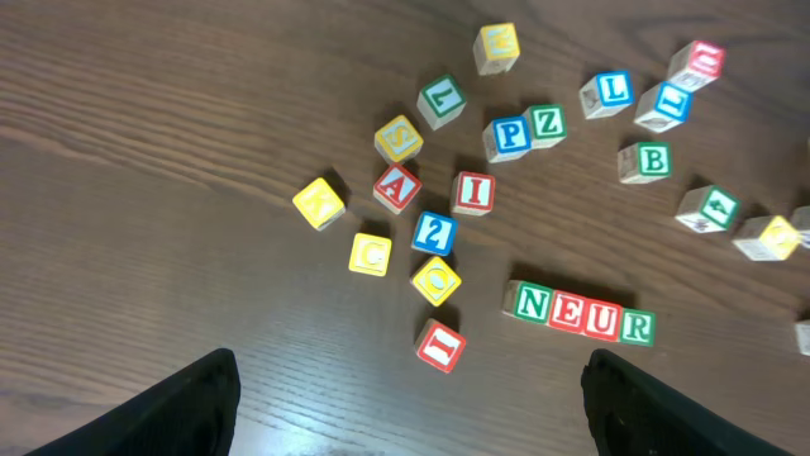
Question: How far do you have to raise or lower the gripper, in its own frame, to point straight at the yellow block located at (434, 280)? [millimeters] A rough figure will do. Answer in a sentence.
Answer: Go 109 mm down.

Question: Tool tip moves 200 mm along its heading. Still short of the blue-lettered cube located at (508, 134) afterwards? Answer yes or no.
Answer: yes

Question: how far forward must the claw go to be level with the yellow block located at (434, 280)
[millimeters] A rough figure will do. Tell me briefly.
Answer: 205 mm along the approach axis.

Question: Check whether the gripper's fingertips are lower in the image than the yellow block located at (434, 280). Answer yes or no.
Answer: Yes.

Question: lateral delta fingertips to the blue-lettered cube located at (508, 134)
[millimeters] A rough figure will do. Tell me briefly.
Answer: From here, 84 mm to the right.

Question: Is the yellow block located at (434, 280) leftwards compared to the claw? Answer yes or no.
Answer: no

